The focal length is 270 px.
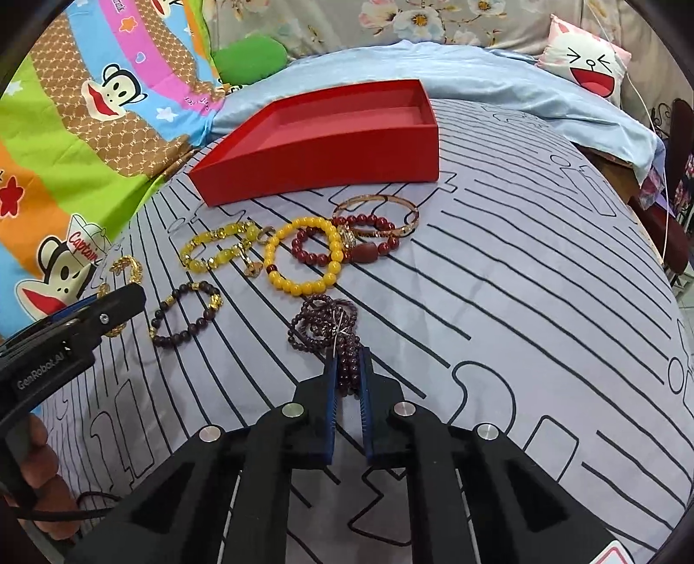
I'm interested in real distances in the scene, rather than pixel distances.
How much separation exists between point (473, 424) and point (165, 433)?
0.173m

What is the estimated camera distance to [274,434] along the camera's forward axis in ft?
0.213

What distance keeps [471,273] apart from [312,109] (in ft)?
1.246

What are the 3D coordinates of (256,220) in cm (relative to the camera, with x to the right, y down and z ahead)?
(-8.1, -6.3, 22.1)

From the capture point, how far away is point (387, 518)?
0.082m

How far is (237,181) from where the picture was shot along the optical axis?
0.745 ft

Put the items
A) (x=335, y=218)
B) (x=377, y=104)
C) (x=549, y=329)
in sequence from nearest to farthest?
(x=549, y=329) < (x=335, y=218) < (x=377, y=104)

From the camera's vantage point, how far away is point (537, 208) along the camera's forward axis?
0.537 feet

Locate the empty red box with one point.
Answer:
(330,130)

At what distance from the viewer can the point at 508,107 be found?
1.208 feet

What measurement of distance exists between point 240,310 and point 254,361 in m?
0.040

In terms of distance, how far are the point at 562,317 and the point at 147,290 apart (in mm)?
328

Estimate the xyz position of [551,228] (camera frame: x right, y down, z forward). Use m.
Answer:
(0.148, -0.046, 0.151)

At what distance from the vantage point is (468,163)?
0.703ft

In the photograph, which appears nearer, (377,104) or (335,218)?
(335,218)

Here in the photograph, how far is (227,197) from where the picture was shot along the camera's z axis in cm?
24.5

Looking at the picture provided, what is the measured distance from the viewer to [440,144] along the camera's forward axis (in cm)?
24.4

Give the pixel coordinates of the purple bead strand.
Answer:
(323, 323)

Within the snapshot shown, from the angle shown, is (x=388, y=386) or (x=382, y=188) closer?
(x=388, y=386)
